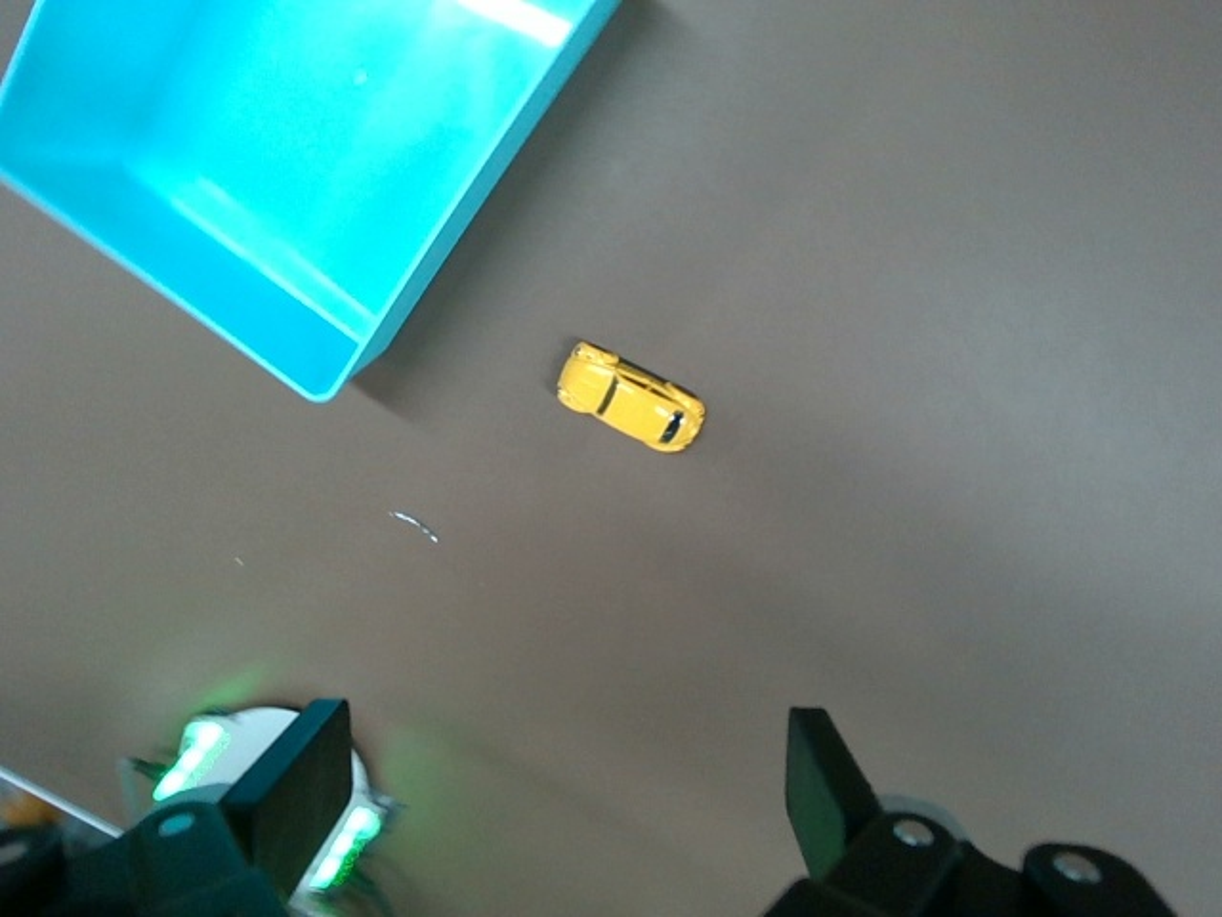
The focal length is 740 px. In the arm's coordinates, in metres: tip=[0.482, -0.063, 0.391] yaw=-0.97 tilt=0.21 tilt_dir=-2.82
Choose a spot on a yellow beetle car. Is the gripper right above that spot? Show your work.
Yellow beetle car: pixel (604, 386)
Spot straight below the gripper: (633, 403)
Error right in the picture ≈ -0.020 m
Error up in the picture ≈ 0.011 m
Picture right, in the arm's axes = (cos(yaw), sin(yaw)) = (cos(-0.97), sin(-0.97)) = (0.565, -0.825)
Picture up, in the arm's axes = (-sin(yaw), cos(yaw)) = (0.825, 0.565)
Move = error right × picture right + error up × picture up = -0.020 × (0.565, -0.825) + 0.011 × (0.825, 0.565) = (-0.002, 0.023) m
New position = tip + move = (0.482, -0.063) + (-0.002, 0.023) = (0.480, -0.040) m
Distance to move = √((-0.002)² + 0.023²) = 0.023 m
Lined up (within 0.02 m)? 0.023 ≥ 0.02, so no
